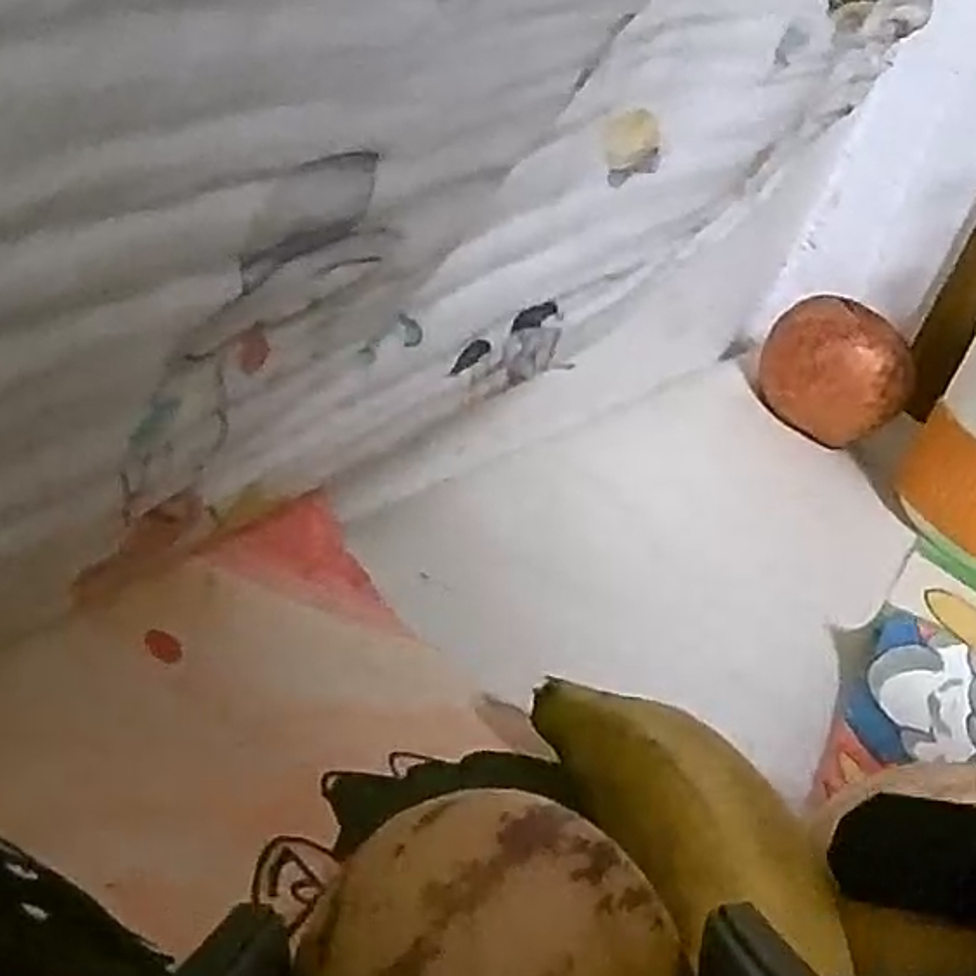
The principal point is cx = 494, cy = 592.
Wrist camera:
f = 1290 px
position of the curved yellow banana wrt camera, x right, y down, z forward, units centimeters?
(3.4, 3.1, 21.0)
